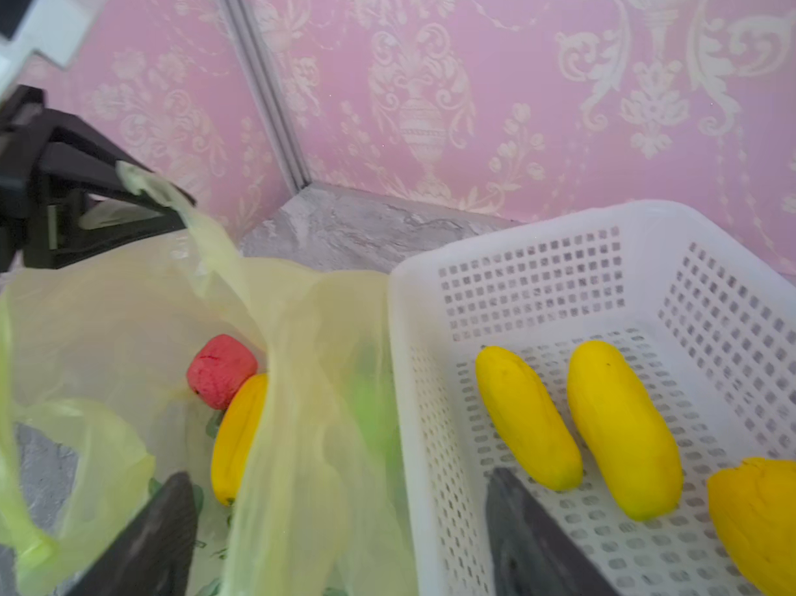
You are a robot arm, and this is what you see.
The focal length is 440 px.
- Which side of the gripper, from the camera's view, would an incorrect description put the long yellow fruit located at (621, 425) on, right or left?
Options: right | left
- left
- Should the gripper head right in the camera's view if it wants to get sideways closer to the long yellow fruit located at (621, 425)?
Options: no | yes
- yes
